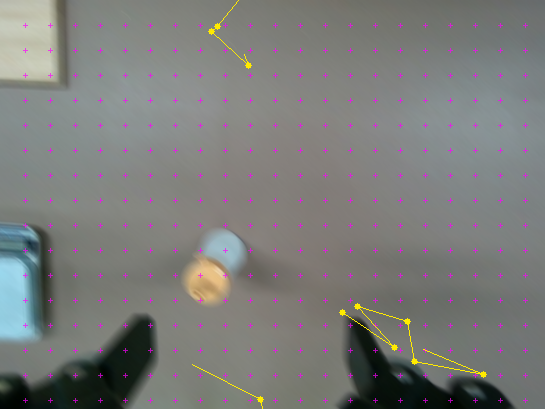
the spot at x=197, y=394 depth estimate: 23.9 in.
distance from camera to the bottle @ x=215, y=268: 16.1 in.
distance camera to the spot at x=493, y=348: 22.7 in.
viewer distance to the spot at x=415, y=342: 22.8 in.
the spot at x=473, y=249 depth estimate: 21.8 in.
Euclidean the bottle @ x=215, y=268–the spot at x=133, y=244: 9.3 in.
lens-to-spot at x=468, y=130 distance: 20.8 in.
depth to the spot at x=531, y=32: 19.9 in.
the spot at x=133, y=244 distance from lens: 22.5 in.
